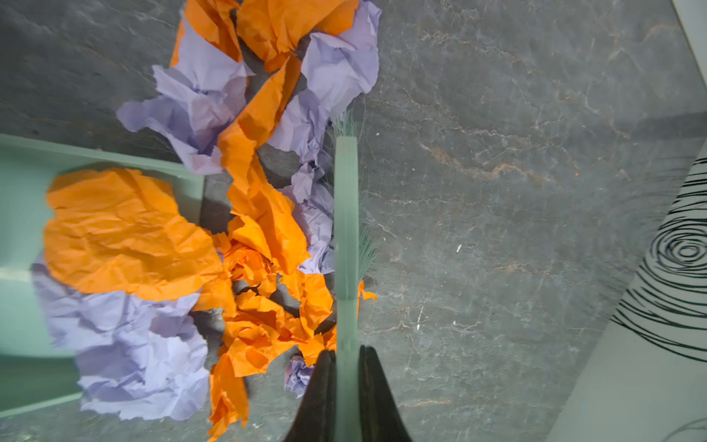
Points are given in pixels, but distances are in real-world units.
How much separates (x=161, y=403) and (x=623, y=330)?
25.40 inches

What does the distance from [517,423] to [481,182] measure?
0.34m

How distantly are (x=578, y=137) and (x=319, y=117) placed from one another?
31.5cm

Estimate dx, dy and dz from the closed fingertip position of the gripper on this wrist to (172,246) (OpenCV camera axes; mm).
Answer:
(-105, -35, 58)

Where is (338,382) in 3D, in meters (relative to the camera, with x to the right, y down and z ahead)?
(-0.002, 0.047, 0.076)

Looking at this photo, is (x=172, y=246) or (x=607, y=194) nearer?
(x=172, y=246)

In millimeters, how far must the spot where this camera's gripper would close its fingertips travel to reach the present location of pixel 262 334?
125

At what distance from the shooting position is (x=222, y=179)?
18.0cm

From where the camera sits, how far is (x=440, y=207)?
0.25 m

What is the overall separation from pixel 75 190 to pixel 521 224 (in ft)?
1.26

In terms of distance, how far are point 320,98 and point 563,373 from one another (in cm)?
49.4

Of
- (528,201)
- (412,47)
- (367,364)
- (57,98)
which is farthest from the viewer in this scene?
(528,201)

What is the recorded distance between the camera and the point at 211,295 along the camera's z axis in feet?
0.59

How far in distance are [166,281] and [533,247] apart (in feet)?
1.21

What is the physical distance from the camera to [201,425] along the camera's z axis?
0.680 ft

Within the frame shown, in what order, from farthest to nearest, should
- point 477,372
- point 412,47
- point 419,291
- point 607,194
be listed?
point 607,194
point 477,372
point 419,291
point 412,47

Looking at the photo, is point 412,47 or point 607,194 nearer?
point 412,47

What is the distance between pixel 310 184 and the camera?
0.19 metres

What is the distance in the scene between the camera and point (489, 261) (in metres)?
0.28

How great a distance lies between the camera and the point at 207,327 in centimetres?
19.5

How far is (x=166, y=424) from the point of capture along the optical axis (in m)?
0.20

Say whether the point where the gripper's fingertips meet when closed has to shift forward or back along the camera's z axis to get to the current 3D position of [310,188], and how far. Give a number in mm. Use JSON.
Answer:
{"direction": "forward", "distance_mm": 93}

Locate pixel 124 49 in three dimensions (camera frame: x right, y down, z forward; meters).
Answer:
(-0.135, -0.098, 0.151)

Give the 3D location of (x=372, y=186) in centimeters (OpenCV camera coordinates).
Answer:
(2.4, -2.8, 21.9)

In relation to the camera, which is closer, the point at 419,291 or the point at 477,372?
the point at 419,291

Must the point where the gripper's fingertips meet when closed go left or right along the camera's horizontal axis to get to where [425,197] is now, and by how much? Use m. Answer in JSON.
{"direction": "right", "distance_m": 0.079}

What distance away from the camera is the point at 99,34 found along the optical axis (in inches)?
5.78
